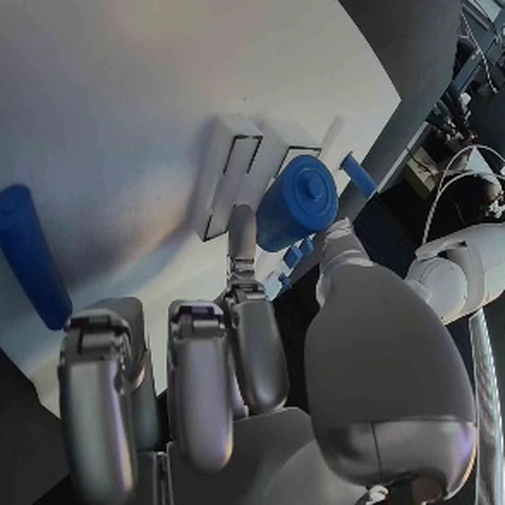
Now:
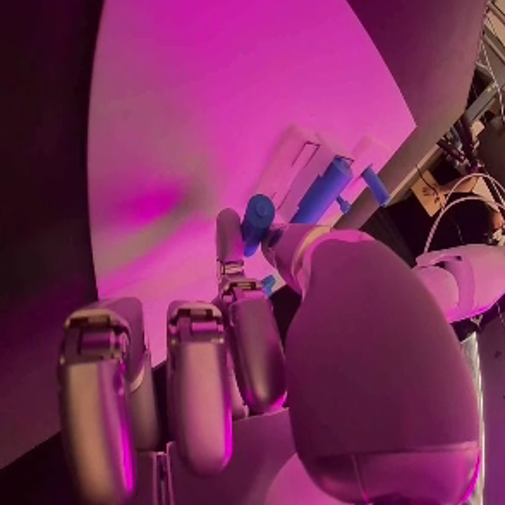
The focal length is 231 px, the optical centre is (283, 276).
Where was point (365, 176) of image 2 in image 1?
[345, 166]
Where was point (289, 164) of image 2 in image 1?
[222, 170]
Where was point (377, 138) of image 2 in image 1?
[354, 119]
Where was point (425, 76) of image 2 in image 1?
[404, 37]
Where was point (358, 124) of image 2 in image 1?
[324, 103]
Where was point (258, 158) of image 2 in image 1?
[179, 172]
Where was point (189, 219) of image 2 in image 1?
[106, 267]
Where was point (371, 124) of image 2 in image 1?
[343, 102]
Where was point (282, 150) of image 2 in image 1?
[212, 153]
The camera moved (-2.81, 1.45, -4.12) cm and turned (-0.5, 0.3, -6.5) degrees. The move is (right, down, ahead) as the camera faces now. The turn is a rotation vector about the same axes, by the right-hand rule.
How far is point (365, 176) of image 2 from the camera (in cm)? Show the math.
In image 1: (345, 166)
Lens distortion: too large to triangulate
Estimated depth: about 26.8 cm
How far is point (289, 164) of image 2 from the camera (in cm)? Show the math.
In image 1: (222, 170)
Lens distortion: too large to triangulate
Estimated depth: about 14.2 cm
